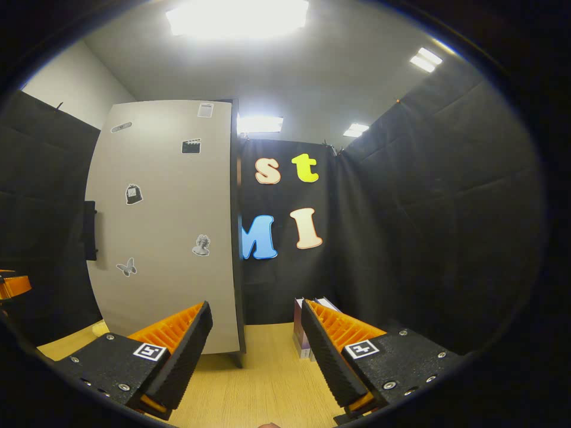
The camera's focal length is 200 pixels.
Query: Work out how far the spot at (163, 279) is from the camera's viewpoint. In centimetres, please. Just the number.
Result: 40.4
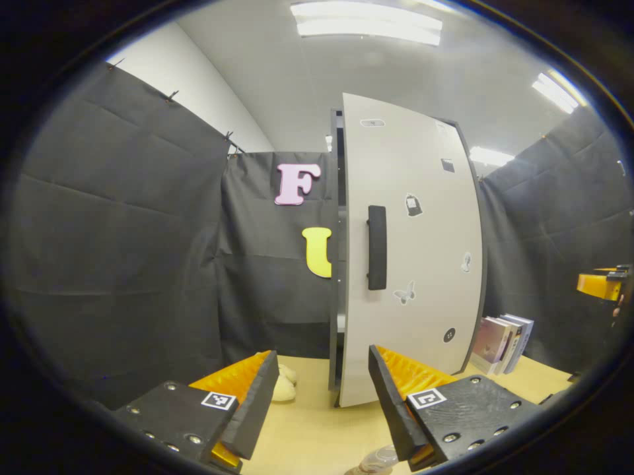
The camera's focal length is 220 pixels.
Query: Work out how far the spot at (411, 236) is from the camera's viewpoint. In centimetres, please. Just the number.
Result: 44.0
